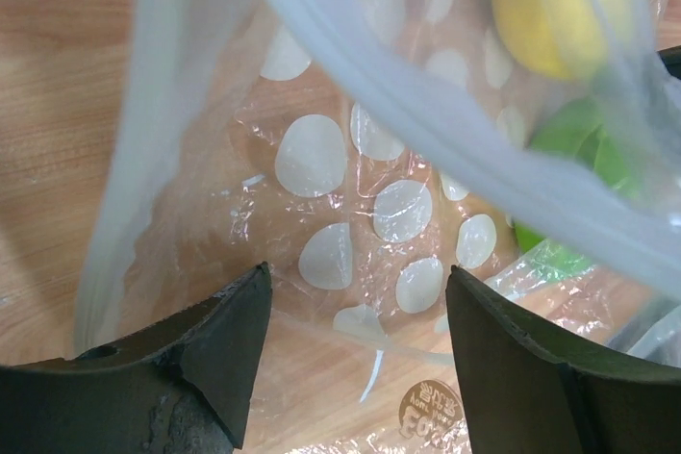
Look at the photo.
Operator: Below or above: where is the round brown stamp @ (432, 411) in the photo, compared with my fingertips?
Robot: Below.
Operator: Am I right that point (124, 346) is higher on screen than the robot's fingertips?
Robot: No.
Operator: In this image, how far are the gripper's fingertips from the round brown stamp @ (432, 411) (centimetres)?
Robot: About 12.1 cm.
